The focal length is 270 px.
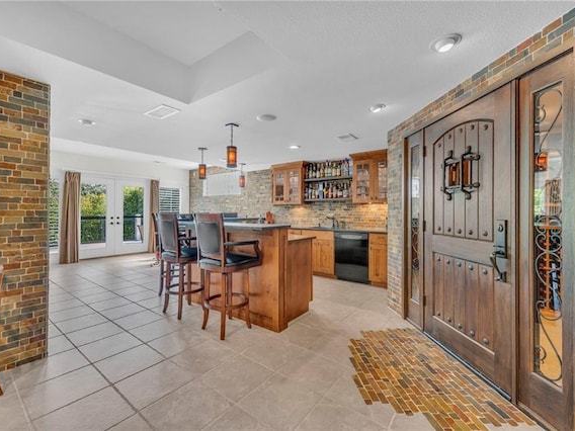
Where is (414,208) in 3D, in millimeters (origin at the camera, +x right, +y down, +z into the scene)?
(1525, -79, 3302)

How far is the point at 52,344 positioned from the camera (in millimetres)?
2618

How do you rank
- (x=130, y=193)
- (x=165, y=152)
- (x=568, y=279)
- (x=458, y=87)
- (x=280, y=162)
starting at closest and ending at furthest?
(x=568, y=279) → (x=458, y=87) → (x=165, y=152) → (x=280, y=162) → (x=130, y=193)

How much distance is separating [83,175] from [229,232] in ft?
19.1

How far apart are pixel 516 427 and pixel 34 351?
12.1 ft

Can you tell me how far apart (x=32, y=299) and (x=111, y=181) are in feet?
19.6

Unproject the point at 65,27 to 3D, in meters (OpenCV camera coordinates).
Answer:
(-1.68, -1.42, 2.02)

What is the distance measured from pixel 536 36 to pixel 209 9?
2.29 m

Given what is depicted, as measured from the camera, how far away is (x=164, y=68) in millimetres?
2645

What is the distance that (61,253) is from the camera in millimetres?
6416

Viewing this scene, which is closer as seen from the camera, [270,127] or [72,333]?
[72,333]

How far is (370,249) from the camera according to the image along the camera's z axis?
5.08 m

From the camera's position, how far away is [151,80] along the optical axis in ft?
8.40

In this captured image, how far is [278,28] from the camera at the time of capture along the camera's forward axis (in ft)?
5.81

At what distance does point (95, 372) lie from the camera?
2181 mm

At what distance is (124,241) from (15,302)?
19.8 feet

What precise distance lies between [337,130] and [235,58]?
6.28 ft

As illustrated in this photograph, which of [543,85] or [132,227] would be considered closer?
[543,85]

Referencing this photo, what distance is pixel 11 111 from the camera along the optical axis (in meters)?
2.23

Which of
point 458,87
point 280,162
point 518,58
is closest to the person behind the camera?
point 518,58

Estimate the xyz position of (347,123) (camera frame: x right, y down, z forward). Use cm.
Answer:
(80, -123, 366)

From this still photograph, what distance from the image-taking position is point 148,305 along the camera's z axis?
12.4 ft

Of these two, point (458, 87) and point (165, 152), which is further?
point (165, 152)
